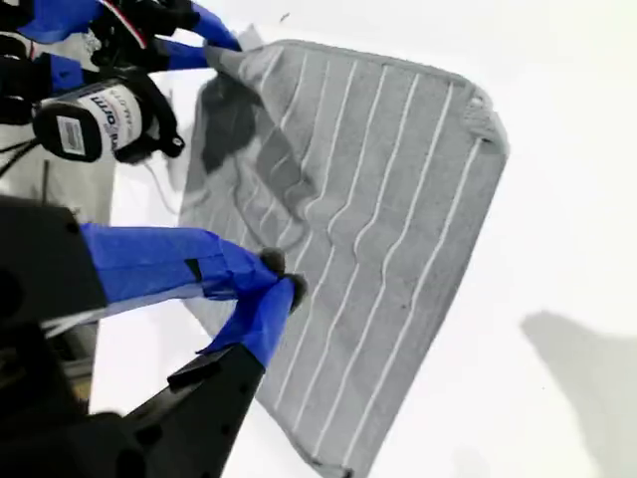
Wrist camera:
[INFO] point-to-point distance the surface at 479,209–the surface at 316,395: 19.0 centimeters
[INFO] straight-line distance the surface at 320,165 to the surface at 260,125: 7.1 centimeters
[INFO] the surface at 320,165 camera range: 30.5 centimeters
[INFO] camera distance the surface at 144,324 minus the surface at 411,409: 28.3 centimeters
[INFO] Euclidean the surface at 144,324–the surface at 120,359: 10.5 centimeters
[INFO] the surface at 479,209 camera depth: 24.1 centimeters
